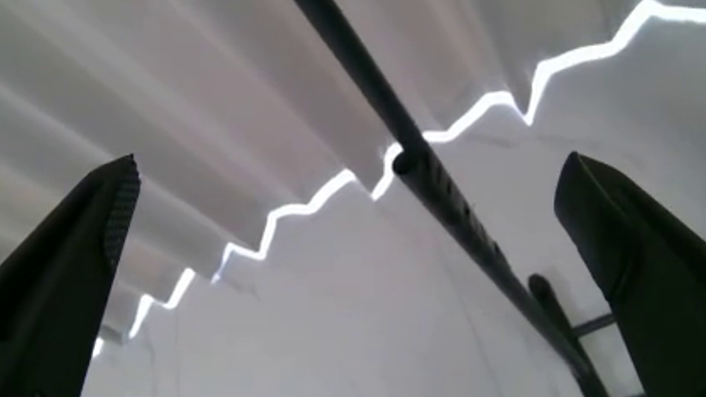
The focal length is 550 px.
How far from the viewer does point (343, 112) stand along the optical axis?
50.63 inches

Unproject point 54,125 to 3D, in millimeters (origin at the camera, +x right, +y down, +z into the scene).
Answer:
(-604, -147, 1059)

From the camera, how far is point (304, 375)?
1254 mm

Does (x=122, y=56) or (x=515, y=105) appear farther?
(x=515, y=105)

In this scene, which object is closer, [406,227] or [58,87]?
[58,87]

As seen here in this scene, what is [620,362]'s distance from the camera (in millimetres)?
991

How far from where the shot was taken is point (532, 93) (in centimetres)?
133.4

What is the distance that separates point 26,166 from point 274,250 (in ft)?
2.11

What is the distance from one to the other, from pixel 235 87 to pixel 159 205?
1.236 ft

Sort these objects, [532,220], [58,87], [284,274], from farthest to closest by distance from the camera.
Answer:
[284,274], [532,220], [58,87]

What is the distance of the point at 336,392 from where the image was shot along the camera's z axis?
1199mm

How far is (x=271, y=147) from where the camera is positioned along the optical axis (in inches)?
51.02

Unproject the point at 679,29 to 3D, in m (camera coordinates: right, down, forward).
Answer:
(0.700, -0.365, 1.239)

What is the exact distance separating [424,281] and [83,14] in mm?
867

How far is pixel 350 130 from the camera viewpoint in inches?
52.41

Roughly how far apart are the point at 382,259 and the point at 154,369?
0.72 m

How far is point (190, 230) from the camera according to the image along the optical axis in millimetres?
1400

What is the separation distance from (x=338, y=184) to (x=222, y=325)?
484 millimetres

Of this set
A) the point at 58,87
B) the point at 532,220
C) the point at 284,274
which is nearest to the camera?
the point at 58,87

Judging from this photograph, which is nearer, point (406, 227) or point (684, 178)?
point (684, 178)

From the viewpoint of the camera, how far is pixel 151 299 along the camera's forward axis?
5.165 ft

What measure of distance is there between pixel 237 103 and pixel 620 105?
2.691ft

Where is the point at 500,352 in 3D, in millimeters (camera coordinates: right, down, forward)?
(279, 294, 1086)
